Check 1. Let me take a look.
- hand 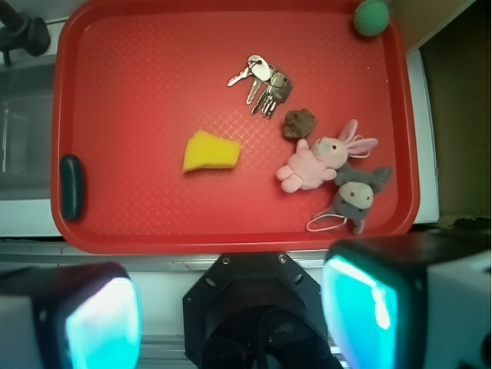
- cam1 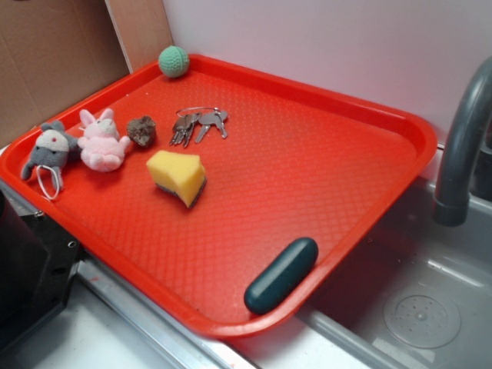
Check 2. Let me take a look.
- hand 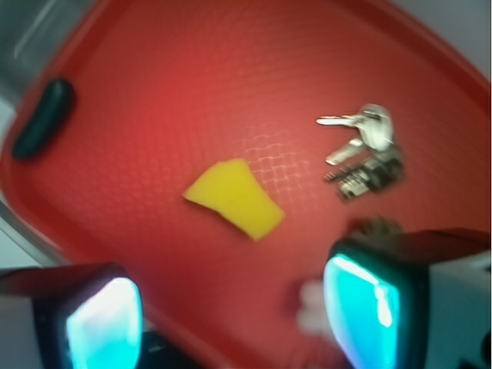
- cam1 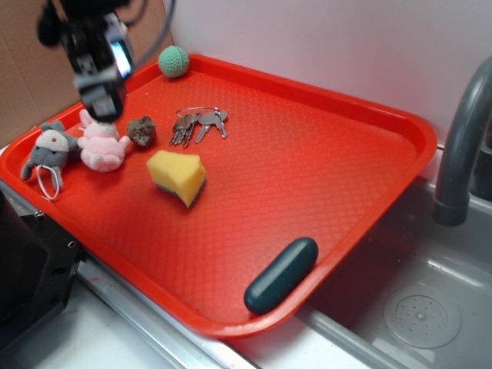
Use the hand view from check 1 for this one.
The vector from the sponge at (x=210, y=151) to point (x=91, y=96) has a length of 6.2 inches.
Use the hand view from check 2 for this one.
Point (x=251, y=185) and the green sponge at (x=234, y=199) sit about 0.6 inches from each other.
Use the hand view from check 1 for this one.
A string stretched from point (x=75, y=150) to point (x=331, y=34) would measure 13.0 inches.
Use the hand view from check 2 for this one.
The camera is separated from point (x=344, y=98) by 7.5 inches.
